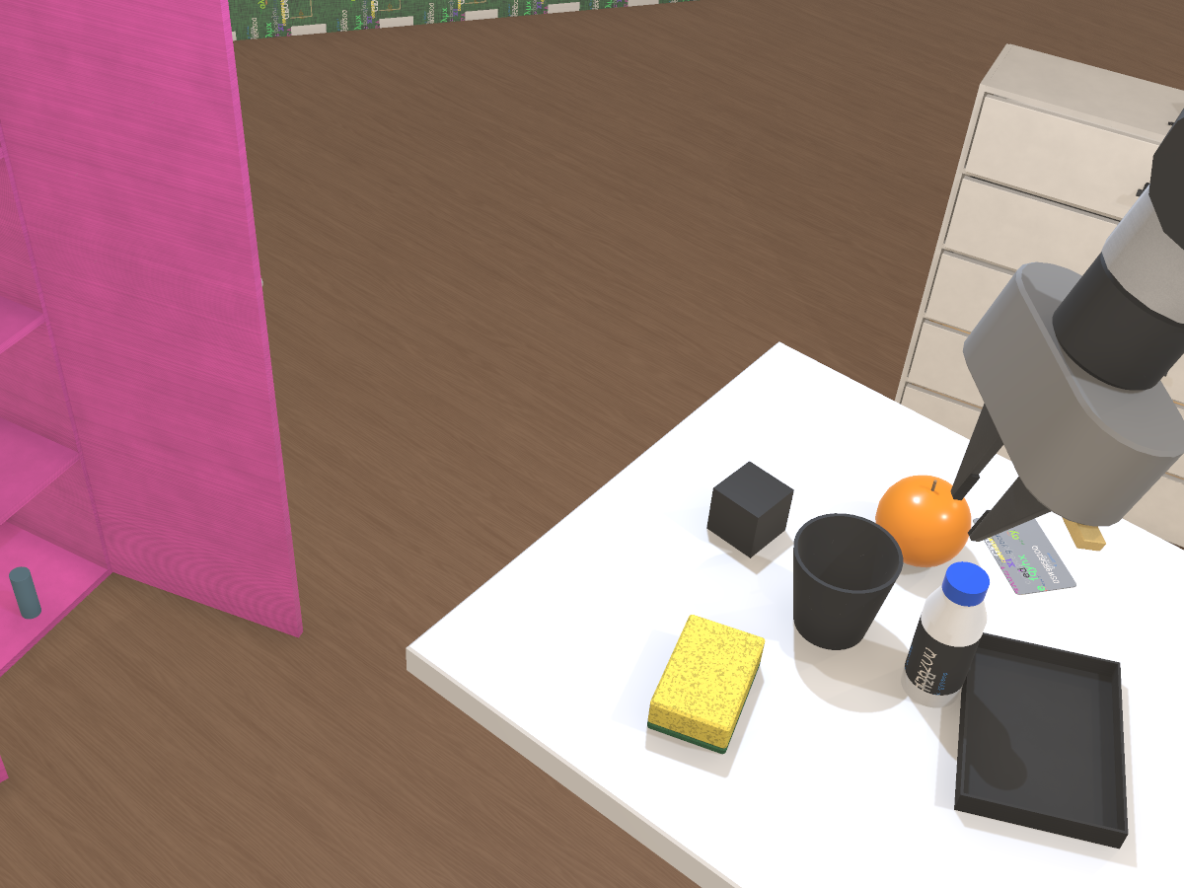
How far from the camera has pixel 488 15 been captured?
3785 millimetres

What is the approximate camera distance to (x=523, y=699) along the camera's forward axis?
40.25 inches

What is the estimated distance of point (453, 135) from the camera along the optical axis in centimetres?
333.5

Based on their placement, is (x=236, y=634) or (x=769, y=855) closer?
(x=769, y=855)

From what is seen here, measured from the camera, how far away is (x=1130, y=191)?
6.951 ft

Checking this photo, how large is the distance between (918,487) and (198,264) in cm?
101.6

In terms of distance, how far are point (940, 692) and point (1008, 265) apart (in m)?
1.41

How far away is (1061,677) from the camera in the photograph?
3.489ft

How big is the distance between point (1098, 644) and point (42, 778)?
4.914 ft

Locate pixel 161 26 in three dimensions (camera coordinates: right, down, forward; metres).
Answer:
(-0.469, -0.455, 1.543)

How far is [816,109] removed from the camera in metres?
3.53

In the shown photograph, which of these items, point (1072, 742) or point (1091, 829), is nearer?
point (1091, 829)

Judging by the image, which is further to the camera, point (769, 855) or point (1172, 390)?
point (1172, 390)

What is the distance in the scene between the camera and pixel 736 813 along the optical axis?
0.96 metres

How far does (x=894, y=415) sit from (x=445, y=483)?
130.5 centimetres

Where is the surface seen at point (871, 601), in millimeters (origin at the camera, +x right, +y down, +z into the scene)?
(203, 114, 1025)

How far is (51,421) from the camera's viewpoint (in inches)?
81.54
